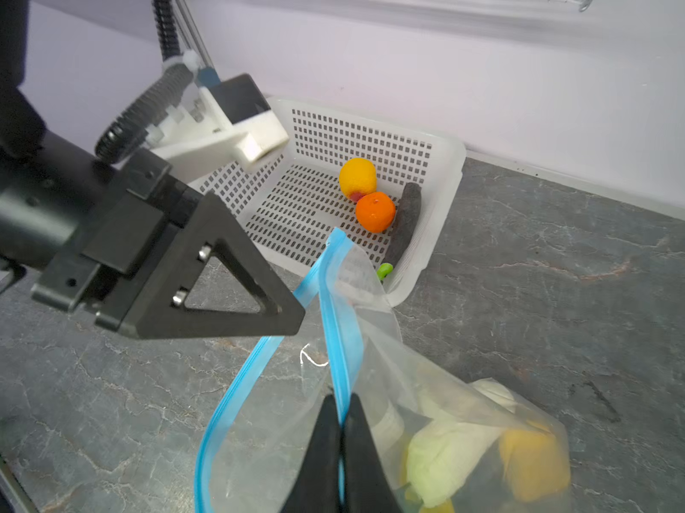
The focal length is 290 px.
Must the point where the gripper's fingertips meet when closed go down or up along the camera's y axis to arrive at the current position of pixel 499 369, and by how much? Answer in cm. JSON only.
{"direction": "down", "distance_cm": 7.8}

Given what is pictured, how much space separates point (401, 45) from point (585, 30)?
24.5 centimetres

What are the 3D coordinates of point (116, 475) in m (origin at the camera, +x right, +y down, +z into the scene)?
(-0.266, 0.240, 0.344)

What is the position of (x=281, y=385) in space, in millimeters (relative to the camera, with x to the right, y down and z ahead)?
(-78, 153, 369)

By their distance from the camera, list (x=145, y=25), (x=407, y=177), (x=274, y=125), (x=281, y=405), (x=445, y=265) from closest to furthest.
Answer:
(x=274, y=125) → (x=281, y=405) → (x=445, y=265) → (x=407, y=177) → (x=145, y=25)

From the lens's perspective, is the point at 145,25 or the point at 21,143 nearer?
the point at 21,143

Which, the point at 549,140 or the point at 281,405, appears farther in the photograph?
the point at 549,140

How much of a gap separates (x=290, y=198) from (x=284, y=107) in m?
0.147

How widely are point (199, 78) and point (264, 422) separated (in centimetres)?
34.1

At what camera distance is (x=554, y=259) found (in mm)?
406

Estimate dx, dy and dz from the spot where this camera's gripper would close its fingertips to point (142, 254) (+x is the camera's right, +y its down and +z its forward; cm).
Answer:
(-7.7, -4.8, 1.7)

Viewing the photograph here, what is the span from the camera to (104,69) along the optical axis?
1.869 feet

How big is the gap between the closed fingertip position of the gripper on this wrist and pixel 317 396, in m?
0.287

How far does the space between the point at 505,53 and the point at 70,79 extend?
2.510 ft

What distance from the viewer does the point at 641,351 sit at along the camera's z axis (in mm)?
343

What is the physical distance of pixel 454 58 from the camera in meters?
0.445

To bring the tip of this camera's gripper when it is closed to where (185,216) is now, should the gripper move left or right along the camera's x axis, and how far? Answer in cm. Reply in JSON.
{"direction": "left", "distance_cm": 7.2}

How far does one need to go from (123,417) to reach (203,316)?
365mm

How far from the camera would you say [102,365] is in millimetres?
408

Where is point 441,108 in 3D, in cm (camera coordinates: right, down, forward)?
(17.8, -25.1, 51.5)

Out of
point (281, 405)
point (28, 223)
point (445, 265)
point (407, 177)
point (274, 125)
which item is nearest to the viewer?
point (28, 223)

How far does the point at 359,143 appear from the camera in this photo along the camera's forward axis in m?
0.469

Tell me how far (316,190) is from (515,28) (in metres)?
0.357

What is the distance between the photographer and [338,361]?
8.3cm

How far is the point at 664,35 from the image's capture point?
0.321 meters

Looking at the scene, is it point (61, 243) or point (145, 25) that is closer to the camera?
point (61, 243)

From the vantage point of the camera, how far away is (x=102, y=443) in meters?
0.361
